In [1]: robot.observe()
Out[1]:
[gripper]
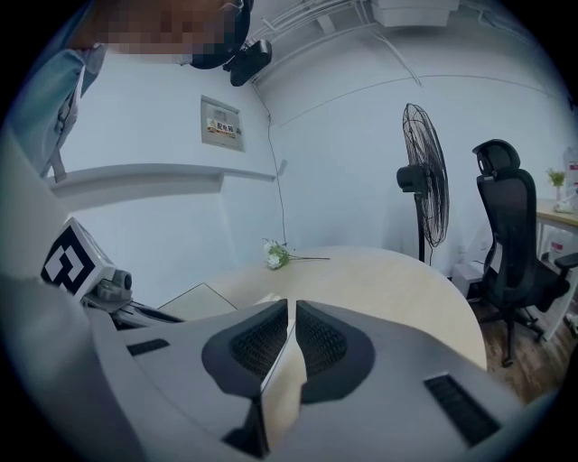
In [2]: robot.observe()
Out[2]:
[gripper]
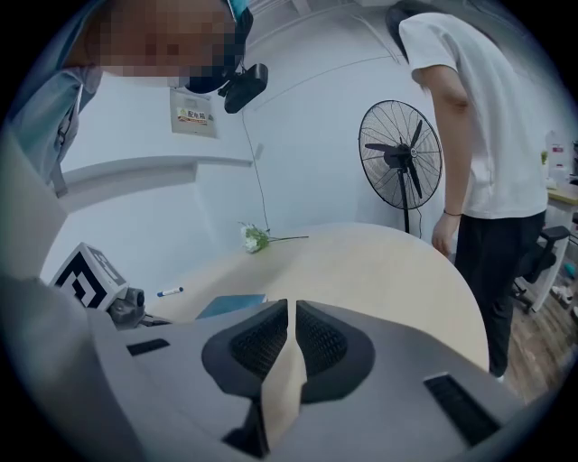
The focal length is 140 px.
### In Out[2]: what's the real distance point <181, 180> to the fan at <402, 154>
161.6 cm.

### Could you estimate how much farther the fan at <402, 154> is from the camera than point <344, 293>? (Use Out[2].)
43.3 cm.

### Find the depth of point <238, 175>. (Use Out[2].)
134.7 cm.

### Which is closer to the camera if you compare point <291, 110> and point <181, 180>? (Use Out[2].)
Point <181, 180>.

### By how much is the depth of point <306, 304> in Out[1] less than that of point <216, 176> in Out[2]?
100.3 cm.

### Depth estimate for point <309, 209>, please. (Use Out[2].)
156.0 cm.

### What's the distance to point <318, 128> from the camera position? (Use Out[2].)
121.4 cm.

